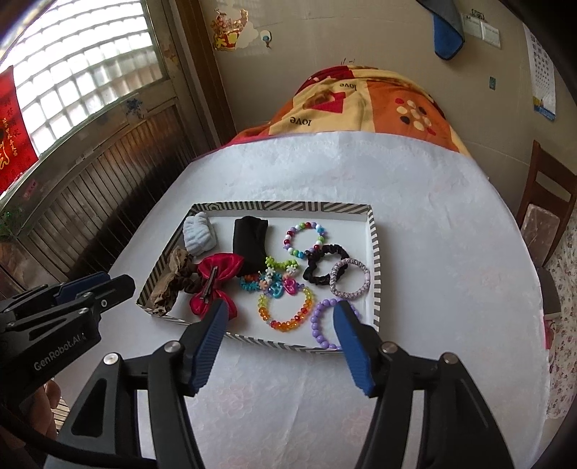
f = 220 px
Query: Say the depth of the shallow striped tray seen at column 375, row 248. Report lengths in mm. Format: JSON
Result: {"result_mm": 280}
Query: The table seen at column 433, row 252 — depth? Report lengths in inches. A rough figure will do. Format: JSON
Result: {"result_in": 11}
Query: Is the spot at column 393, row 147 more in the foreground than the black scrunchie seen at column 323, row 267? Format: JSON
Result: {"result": false}
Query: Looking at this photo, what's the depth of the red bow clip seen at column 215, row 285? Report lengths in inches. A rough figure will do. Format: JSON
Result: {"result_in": 11}
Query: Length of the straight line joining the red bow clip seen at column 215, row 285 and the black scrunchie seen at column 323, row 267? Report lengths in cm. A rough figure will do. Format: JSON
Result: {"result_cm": 15}
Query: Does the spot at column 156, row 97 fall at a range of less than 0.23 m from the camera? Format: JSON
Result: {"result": false}
